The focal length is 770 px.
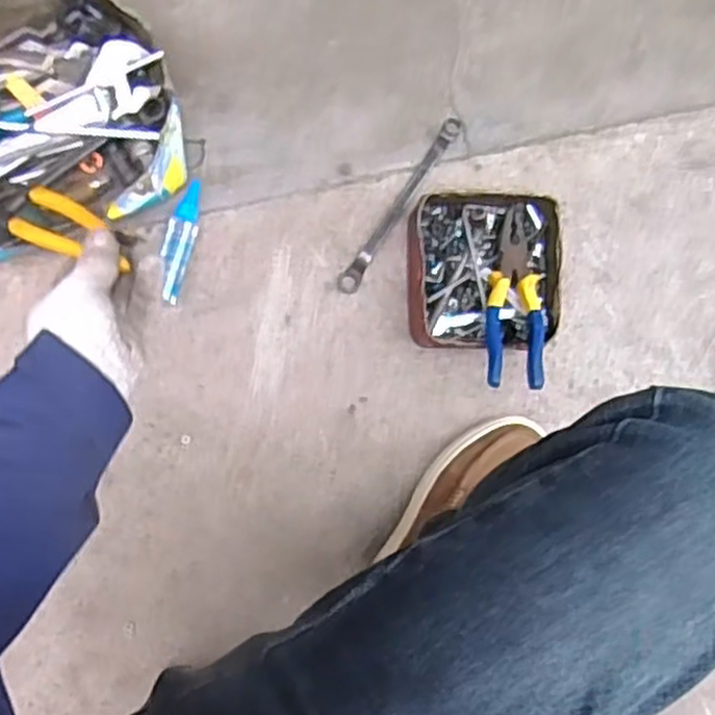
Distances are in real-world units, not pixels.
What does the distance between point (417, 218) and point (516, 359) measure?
184 mm

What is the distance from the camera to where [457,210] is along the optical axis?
0.83m

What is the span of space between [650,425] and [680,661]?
0.373 ft

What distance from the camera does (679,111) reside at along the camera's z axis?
0.91 metres

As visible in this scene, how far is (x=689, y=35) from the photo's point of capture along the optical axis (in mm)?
933

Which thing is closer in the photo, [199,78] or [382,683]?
[382,683]

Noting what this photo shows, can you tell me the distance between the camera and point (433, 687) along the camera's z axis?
13.55 inches

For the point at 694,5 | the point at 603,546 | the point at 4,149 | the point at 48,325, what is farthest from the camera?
the point at 694,5

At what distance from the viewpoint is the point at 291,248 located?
2.734ft

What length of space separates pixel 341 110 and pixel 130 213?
0.25 meters

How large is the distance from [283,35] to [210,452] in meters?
0.45

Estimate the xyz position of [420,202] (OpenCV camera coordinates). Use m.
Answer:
(0.067, -0.157, 0.829)

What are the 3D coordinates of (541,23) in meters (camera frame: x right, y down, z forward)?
(0.205, -0.362, 0.907)

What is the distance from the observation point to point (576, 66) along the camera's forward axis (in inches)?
35.80

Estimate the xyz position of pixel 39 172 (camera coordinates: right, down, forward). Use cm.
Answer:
(-30.9, -17.5, 78.4)

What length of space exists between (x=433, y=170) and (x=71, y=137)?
367mm

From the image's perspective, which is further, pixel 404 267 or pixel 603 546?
pixel 404 267

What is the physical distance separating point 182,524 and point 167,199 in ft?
1.09

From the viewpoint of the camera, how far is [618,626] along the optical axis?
33.4cm

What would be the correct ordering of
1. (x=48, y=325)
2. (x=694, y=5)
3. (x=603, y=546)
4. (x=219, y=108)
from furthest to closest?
(x=694, y=5) > (x=219, y=108) > (x=48, y=325) > (x=603, y=546)

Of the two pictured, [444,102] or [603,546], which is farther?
[444,102]

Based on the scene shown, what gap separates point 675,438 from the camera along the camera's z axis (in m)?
0.36

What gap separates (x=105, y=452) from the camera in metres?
0.51
